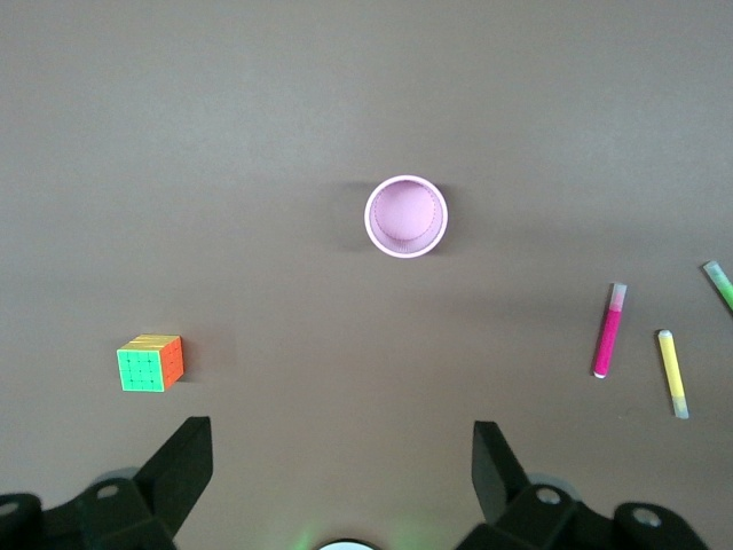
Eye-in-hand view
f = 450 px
Relative to my gripper, is the pink cup at [406, 217] on the left or the right? To center on the pink cup at [406, 217], the arm must translate right.
Find the gripper-frame vertical offset from the pointing axis to the pink cup at [406, 217]. Roughly is fine. In the gripper frame, the vertical correction needed to align with the pink cup at [406, 217] is 11 cm up.
